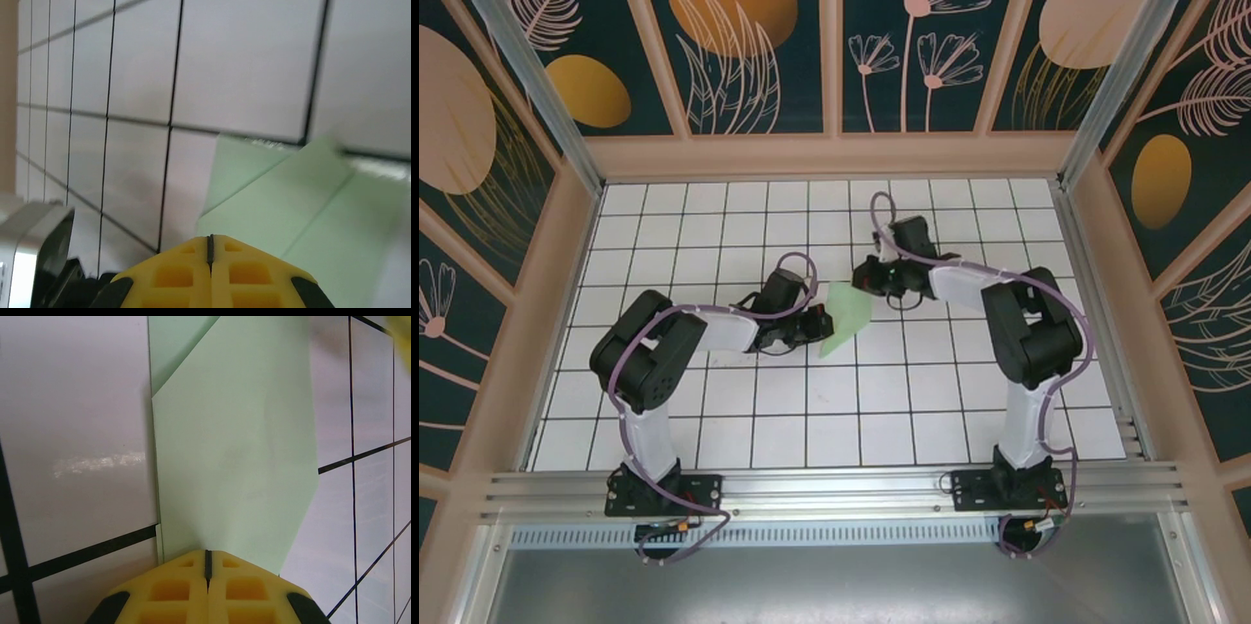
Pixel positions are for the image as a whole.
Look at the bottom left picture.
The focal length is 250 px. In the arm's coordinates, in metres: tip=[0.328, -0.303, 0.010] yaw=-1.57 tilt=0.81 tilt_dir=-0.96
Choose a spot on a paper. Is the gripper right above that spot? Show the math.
Paper: pixel (235, 444)
Spot straight below the gripper: (201, 560)
Gap right in the picture ≈ 0.018 m
Gap up in the picture ≈ 0.045 m
Picture right, in the arm's axes = (cos(yaw), sin(yaw)) = (cos(-1.57), sin(-1.57)) = (0.001, -1.000)
Picture up, in the arm's axes = (-sin(yaw), cos(yaw)) = (1.000, 0.001)
Move = gap right × picture right + gap up × picture up = 0.018 × (0.001, -1.000) + 0.045 × (1.000, 0.001) = (0.045, -0.018) m
Goal = tip + move = (0.328, -0.303) + (0.045, -0.018) = (0.373, -0.321) m
Distance to move = √(0.045² + (-0.018)²) = 0.048 m
Lined up (within 0.02 m)? 0.048 ≥ 0.02, so no
